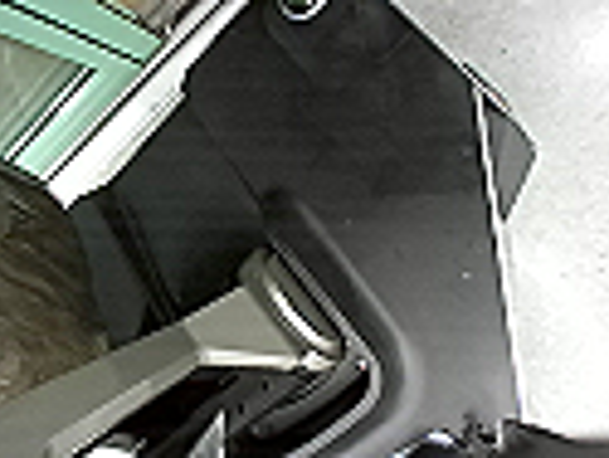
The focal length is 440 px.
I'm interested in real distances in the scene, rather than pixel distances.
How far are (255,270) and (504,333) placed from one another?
215 millimetres

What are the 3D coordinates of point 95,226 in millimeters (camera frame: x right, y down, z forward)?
(-270, -3, 565)

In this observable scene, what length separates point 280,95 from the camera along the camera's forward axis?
463 millimetres

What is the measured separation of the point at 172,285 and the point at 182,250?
0.04 meters

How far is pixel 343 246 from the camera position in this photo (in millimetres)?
411

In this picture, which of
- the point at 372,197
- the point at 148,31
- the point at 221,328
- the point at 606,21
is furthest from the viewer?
the point at 148,31

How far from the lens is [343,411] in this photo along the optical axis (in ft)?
1.24

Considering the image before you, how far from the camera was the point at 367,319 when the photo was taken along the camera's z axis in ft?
1.28

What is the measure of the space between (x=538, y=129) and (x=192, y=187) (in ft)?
1.64

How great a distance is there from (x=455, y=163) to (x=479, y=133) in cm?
3.2

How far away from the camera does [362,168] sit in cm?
41.8

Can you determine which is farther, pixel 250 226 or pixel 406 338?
pixel 250 226

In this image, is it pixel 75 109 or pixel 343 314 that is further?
pixel 75 109

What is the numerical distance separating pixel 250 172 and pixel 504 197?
0.25 meters

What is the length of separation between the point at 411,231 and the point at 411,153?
0.236 ft

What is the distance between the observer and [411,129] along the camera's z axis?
40.5 cm

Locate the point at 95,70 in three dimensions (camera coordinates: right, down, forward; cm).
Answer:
(-39.9, -30.2, 83.4)

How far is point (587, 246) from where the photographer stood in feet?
2.08

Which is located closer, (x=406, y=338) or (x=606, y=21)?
(x=406, y=338)

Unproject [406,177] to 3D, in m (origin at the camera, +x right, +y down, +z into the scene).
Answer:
(0.093, -0.047, 0.401)

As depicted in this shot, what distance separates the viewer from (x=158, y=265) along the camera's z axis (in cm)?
54.6

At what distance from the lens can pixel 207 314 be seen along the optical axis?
327 mm

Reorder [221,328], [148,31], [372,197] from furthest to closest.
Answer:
1. [148,31]
2. [372,197]
3. [221,328]
